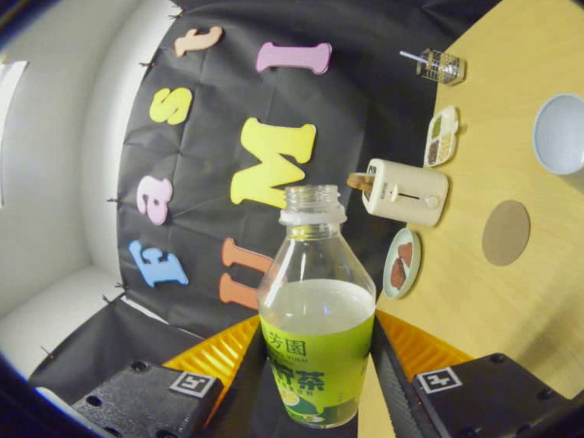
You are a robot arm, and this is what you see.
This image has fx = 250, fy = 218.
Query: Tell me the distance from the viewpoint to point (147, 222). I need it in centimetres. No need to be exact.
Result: 98 centimetres.
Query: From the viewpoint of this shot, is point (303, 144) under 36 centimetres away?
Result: No.
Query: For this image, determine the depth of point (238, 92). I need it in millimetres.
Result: 755 millimetres.
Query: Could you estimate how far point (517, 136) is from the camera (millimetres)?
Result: 238 millimetres.
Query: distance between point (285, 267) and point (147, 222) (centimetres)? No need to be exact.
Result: 109 centimetres.
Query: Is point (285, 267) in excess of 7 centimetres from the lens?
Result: Yes.
